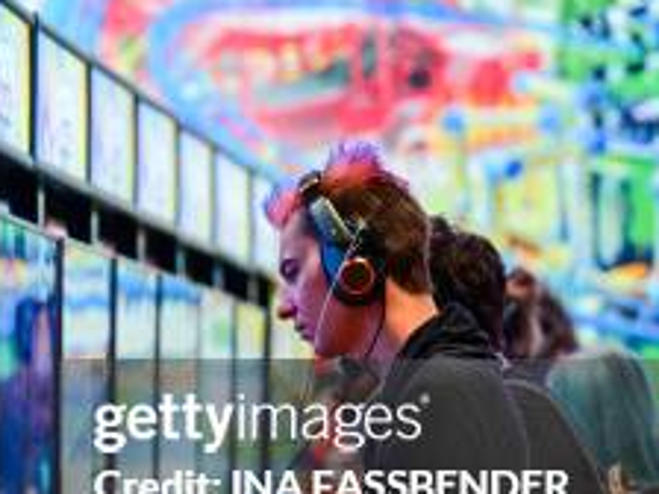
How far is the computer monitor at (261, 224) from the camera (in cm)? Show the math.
Endpoints: (261, 173), (264, 274)
Real size ≈ 35.8 cm
Apparent size = √((264 - 261)² + (274 - 173)²) = 101 px
Focal length ≈ 3240 px
Depth = focal length × real size / apparent size = 3240 × 35.8 / 101 = 1148.4 cm
